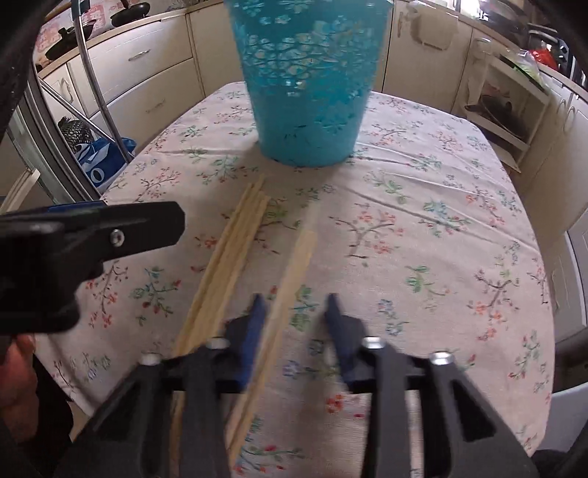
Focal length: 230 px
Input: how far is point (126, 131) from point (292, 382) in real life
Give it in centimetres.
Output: Taking depth into account, point (292, 382) and point (126, 131) are 128.4 cm apart.
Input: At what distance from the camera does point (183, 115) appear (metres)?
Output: Relative to the camera, point (183, 115) sits at a depth of 0.281 m.
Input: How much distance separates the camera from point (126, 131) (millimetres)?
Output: The distance from the camera to point (126, 131) is 796 mm.
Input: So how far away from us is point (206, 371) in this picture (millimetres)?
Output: Point (206, 371) appears at a camera distance of 61 mm.
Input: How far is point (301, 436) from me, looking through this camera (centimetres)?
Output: The estimated depth of point (301, 436) from the camera is 8.7 cm.
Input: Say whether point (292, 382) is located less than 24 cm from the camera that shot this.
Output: yes
